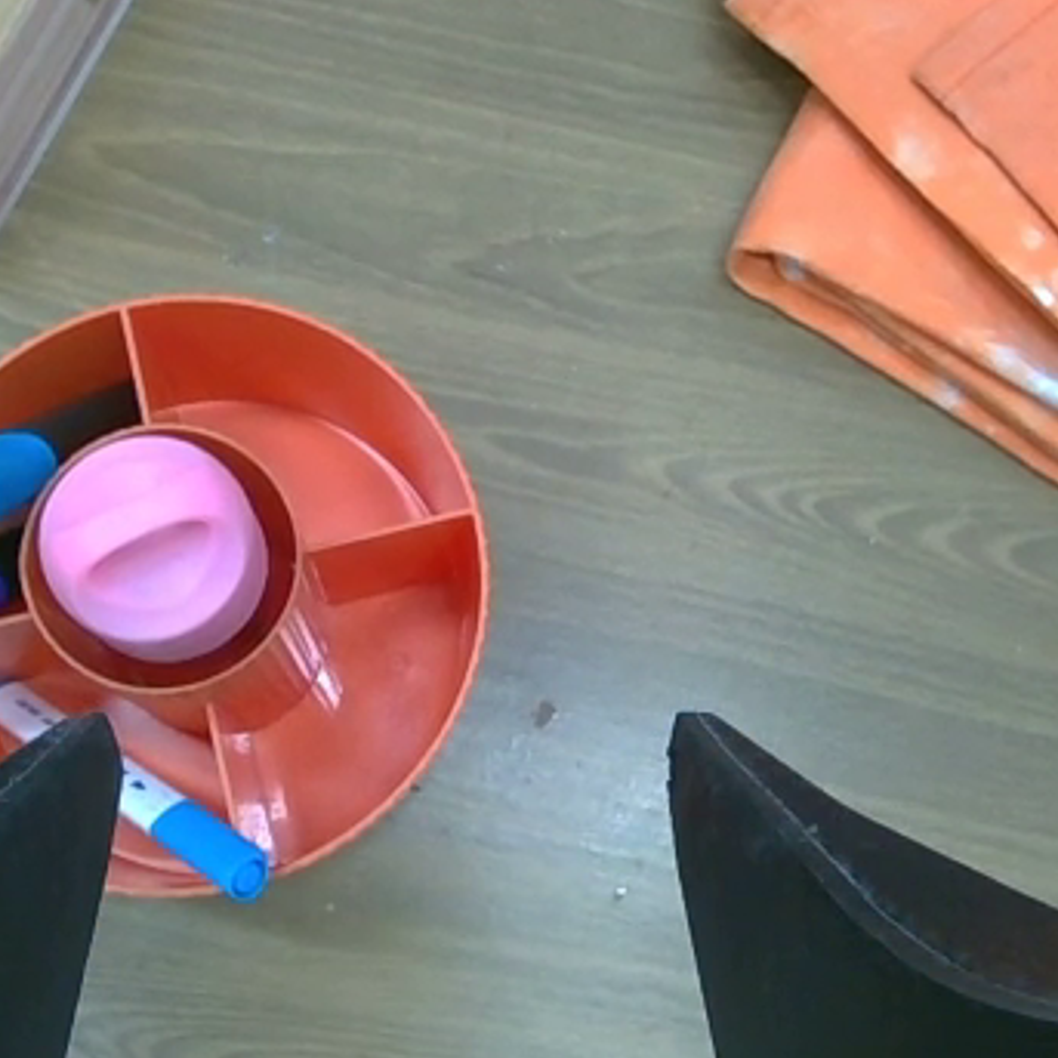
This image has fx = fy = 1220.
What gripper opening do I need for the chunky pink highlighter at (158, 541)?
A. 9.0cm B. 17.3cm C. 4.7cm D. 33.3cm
C
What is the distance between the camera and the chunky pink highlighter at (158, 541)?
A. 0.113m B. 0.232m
B
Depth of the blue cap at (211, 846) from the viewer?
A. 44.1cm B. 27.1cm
B
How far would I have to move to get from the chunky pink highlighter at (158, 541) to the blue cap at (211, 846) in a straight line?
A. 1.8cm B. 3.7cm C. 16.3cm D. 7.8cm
D
